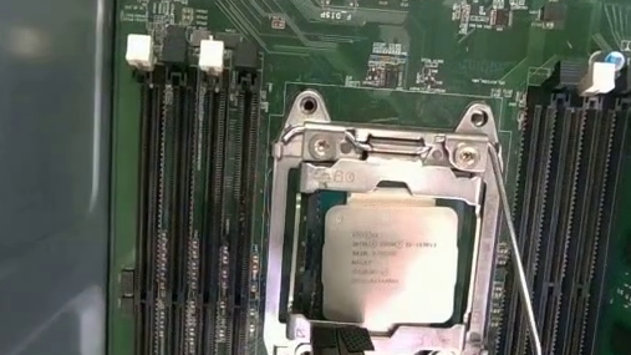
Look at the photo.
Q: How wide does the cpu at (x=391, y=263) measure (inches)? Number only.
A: 1.7
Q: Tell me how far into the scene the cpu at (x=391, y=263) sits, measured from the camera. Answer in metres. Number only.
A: 0.160
